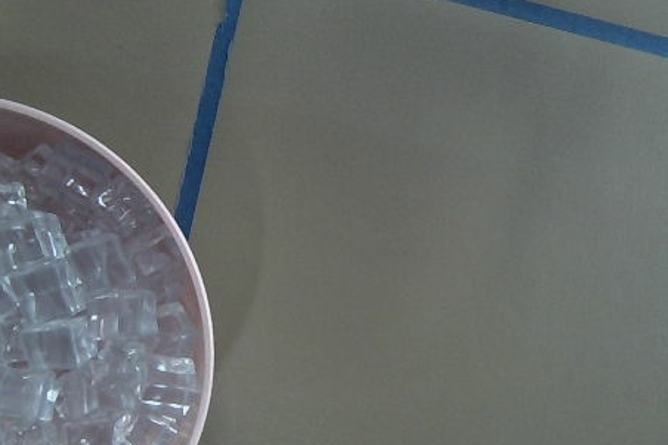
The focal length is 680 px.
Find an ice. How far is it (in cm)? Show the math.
Position in the image: (123, 312)
Edges: (87, 314), (154, 314)
Apparent size = 154 - 87 = 67 px
True size: about 2.9 cm
Distance = focal length * true size / apparent size = 680 * 2.9 / 67 = 29.4 cm
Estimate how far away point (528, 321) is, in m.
0.38
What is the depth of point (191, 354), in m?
0.31
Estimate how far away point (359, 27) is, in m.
0.36
